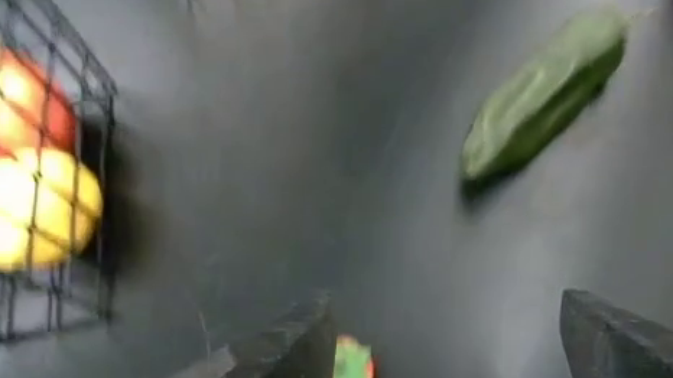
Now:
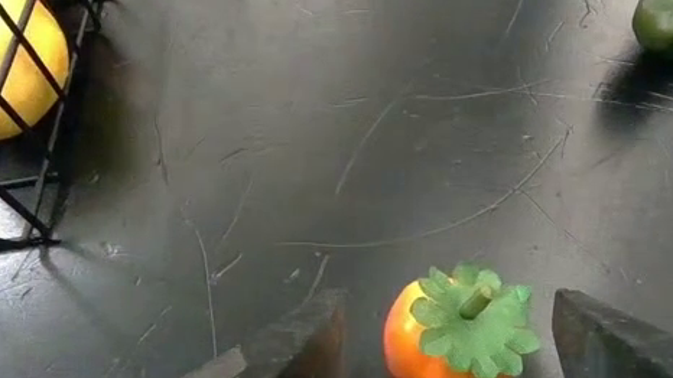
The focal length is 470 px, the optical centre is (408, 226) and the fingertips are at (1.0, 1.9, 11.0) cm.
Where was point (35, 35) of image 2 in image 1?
[81, 194]
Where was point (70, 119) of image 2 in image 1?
[106, 234]
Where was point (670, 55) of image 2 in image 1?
[484, 177]
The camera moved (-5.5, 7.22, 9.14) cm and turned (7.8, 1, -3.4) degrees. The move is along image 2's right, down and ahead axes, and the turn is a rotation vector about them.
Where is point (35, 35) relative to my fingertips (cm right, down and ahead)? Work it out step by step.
In image 1: (81, 194)
Lens distortion: small
With the camera's turn undone = (81, 194) rotated by (-7.8, -1, 3.4) degrees = (70, 238)
Shift in y = 238 - 35 = 203 px
Pixels from centre = 238 - 226 = 12 px
Depth = (focal length · move down - pixels from centre · move ahead) / shift = (470 · 7.22 - 12 · 9.14) / 203 = (3393.4 - 109.68) / 203 = 3283.72 / 203 = 16.2 cm
Right of the camera ≈ -13.1 cm
Down from the camera ≈ -6.7 cm
Offset = (right, down, depth) - fingertips = (-13.1, -6.7, 16.2) - (1.0, 1.9, 11.0) = (-14.1, -8.6, 5.2) cm
Between the fingers? no
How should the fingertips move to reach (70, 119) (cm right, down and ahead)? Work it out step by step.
In image 1: (106, 234)
Lens distortion: small
With the camera's turn undone = (106, 234) rotated by (-7.8, -1, 3.4) degrees = (90, 280)
Shift in y = 280 - 119 = 161 px
Pixels from centre = 280 - 226 = 54 px
Depth = (focal length · move down - pixels from centre · move ahead) / shift = (470 · 7.22 - 54 · 9.14) / 161 = (3393.4 - 493.56) / 161 = 2899.84 / 161 = 18.0 cm
Right of the camera ≈ -13.2 cm
Down from the camera ≈ -4.2 cm
Offset = (right, down, depth) - fingertips = (-13.2, -4.2, 18.0) - (1.0, 1.9, 11.0) = (-14.2, -6.1, 7.0) cm
Between the fingers? no
